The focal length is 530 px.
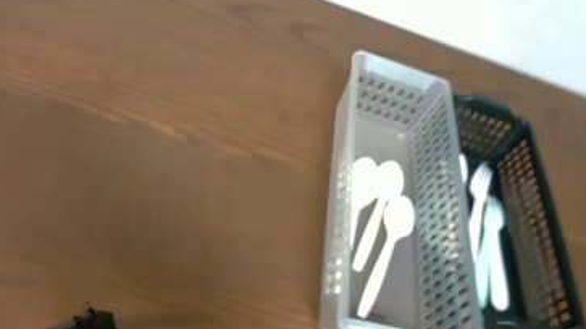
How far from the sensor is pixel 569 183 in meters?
0.72

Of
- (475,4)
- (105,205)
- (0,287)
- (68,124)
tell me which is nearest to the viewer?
(0,287)

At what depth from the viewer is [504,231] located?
1.971ft

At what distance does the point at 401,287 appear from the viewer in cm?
53.0

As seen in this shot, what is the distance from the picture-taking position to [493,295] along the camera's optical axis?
544 millimetres

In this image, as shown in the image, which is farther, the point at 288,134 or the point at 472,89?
the point at 472,89

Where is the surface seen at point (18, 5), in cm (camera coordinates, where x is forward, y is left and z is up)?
(61.2, 30.0, 17.6)

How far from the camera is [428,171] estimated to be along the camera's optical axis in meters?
0.59

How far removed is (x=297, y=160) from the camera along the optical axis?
595 millimetres

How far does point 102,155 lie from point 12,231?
0.342 feet

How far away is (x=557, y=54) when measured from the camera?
81.9cm

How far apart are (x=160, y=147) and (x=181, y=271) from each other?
0.14 m

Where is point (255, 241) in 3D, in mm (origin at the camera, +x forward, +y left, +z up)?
(518, 34, -74)

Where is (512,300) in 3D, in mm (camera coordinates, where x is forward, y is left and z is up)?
(548, -239, -149)

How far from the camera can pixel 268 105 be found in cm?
63.3

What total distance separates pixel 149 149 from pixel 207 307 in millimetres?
175

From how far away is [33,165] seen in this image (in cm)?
49.9

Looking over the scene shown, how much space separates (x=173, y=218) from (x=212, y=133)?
0.380 ft

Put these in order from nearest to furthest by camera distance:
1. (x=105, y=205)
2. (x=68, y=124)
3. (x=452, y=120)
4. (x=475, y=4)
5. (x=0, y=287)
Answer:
(x=0, y=287) < (x=105, y=205) < (x=68, y=124) < (x=452, y=120) < (x=475, y=4)

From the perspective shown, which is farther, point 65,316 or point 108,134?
point 108,134

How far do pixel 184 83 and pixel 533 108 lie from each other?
54.6 cm

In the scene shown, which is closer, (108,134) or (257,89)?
(108,134)

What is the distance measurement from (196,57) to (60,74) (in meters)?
0.15
